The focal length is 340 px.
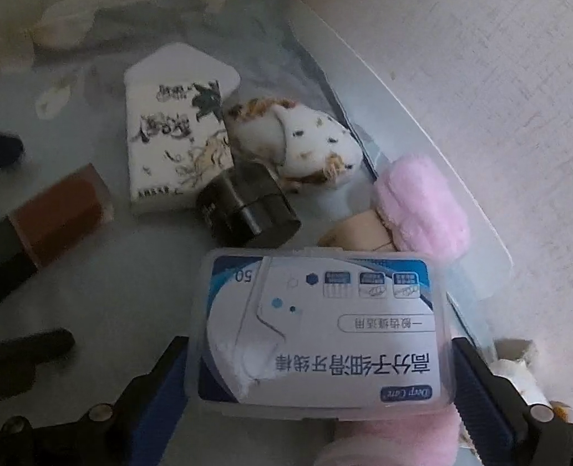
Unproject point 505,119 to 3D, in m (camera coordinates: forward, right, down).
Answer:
(0.137, 0.106, -0.057)

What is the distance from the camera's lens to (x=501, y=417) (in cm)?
6.0

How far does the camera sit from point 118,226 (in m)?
0.133

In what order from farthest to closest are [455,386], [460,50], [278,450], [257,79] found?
[257,79] → [460,50] → [278,450] → [455,386]

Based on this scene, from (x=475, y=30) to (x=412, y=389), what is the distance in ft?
0.544

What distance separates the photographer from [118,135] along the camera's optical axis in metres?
0.152

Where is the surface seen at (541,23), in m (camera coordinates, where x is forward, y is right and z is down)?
(0.103, 0.116, -0.100)

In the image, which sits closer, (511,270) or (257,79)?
(511,270)

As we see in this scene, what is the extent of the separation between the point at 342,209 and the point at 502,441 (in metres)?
0.138

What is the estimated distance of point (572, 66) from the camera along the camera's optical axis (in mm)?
100

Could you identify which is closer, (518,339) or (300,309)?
(300,309)

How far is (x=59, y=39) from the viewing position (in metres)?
0.159

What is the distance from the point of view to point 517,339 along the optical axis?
160mm

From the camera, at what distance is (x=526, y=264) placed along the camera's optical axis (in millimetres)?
147

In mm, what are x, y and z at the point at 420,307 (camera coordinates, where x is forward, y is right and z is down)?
(96, 40, 22)

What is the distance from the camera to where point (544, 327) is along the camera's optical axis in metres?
0.145

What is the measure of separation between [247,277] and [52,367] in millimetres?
83

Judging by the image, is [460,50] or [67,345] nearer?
[67,345]

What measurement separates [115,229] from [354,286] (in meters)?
0.100

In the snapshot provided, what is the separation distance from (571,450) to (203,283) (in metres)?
0.111

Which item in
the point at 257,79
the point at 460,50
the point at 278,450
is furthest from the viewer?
the point at 257,79

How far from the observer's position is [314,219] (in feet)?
0.554

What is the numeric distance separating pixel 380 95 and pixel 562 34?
0.114 metres
